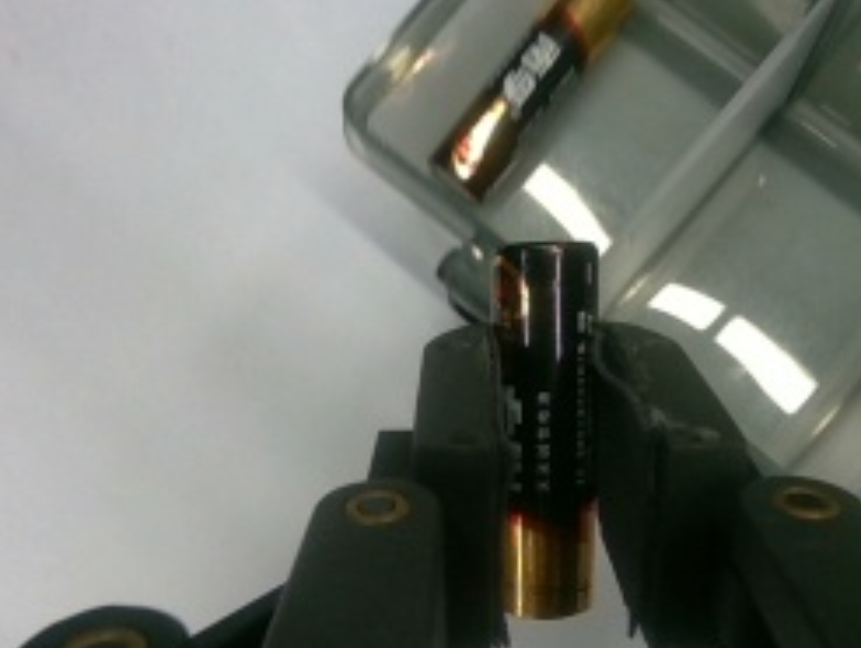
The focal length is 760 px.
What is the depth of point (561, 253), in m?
0.088
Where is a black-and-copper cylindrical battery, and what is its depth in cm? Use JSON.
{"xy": [544, 271], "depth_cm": 8.8}
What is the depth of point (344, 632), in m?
0.058
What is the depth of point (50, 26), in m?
0.177
